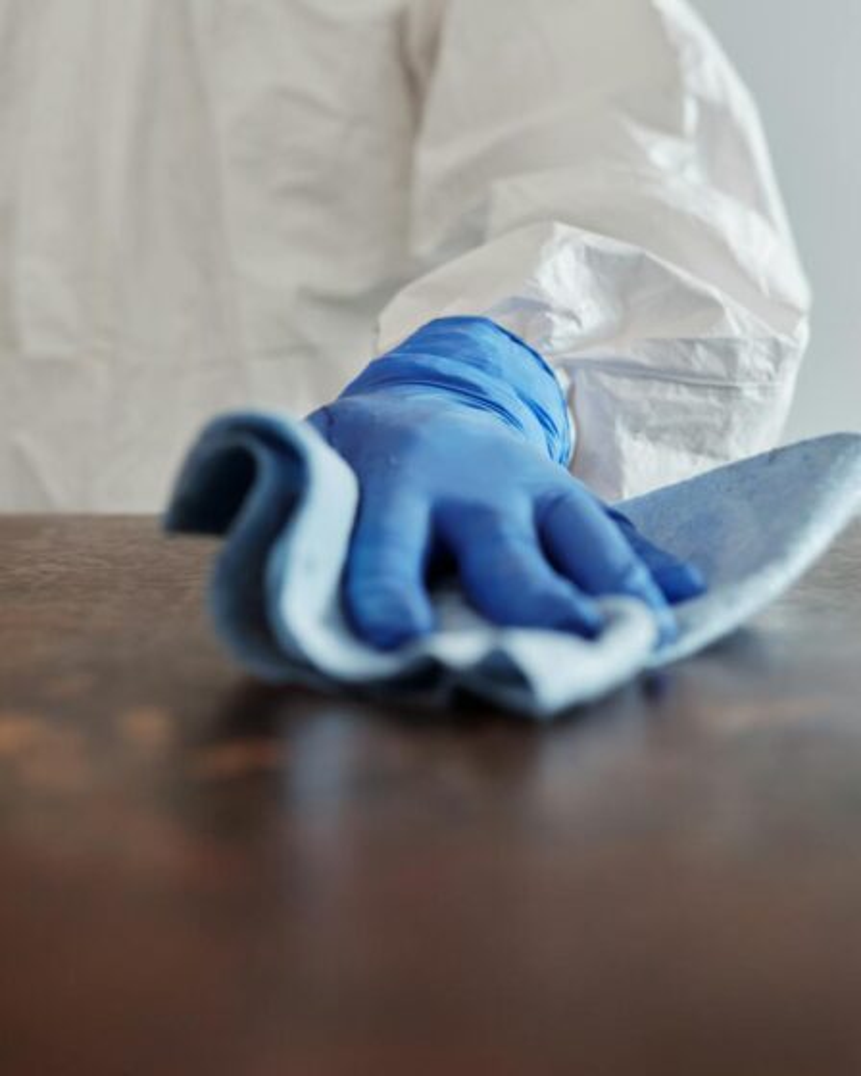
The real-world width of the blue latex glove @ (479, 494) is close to 114 millimeters.
